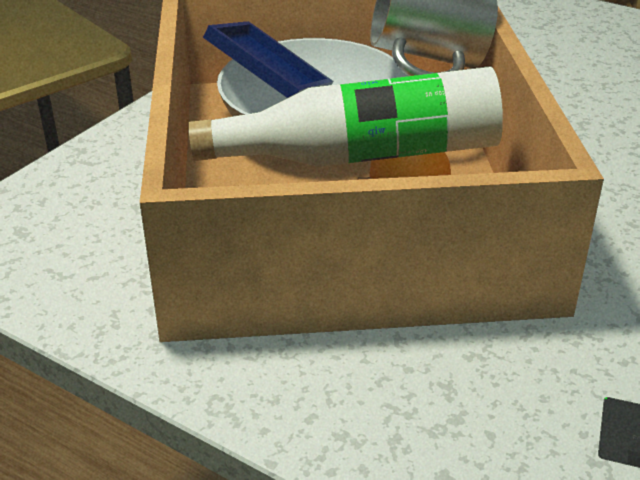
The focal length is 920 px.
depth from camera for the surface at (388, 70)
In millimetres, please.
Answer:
approx. 884 mm
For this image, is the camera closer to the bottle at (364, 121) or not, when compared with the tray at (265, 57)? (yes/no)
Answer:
yes
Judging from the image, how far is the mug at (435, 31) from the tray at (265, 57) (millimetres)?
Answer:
approx. 174 mm
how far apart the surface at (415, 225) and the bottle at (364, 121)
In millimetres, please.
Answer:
approx. 104 mm
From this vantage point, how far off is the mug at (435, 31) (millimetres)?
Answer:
approx. 780 mm
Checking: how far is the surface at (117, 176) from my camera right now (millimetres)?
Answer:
approx. 824 mm
